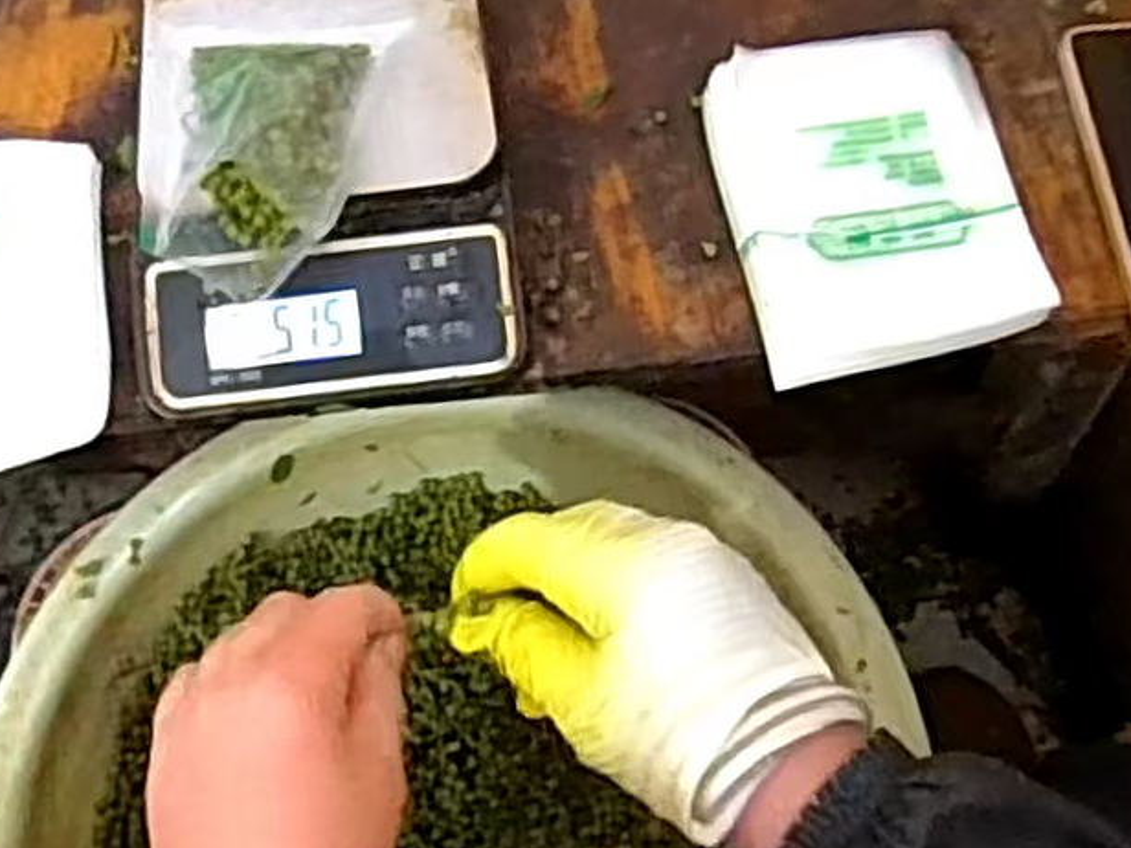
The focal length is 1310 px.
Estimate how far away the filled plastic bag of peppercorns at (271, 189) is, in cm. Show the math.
Endpoints: (287, 44), (224, 302)
Physical size ≈ 10.3 cm
Apparent size = √((287 - 224)² + (302 - 44)²) = 266 px
Depth = focal length · physical size / apparent size = 1310 · 10.3 / 266 = 50.7 cm
